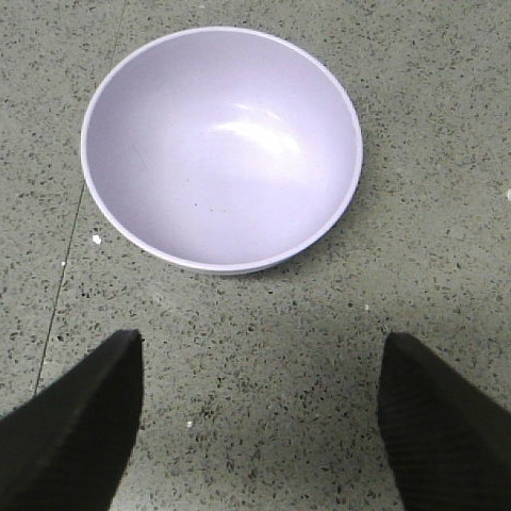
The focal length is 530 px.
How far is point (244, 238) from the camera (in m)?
0.280
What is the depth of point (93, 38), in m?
0.339
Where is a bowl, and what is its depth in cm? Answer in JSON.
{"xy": [221, 144], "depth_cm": 30.2}
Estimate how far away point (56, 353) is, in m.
0.265
